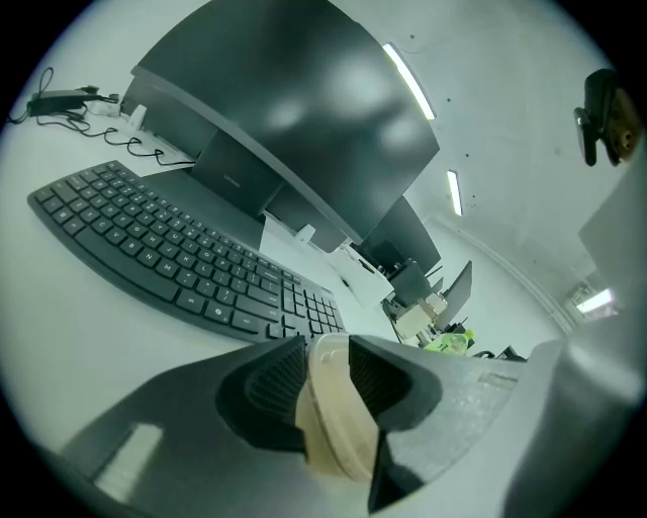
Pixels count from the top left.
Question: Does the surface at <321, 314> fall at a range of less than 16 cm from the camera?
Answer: nope

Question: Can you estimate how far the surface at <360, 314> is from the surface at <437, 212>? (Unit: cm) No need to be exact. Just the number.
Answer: 428

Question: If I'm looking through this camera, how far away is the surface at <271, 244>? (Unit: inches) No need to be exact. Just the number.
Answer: 12

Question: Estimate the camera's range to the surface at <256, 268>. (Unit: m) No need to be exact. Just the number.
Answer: 0.18

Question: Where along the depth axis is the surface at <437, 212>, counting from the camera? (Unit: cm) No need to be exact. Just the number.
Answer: 334

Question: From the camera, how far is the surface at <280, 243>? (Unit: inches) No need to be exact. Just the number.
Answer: 13

